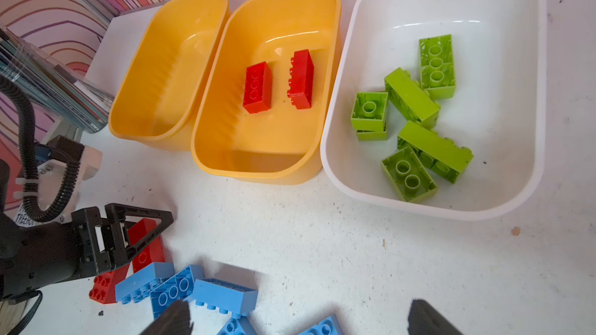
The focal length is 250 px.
What is the position of the lime green bricks expressed in the camera frame? Axes: x right, y down, z forward. Answer in centimetres.
(11.7, -6.3, 25.1)

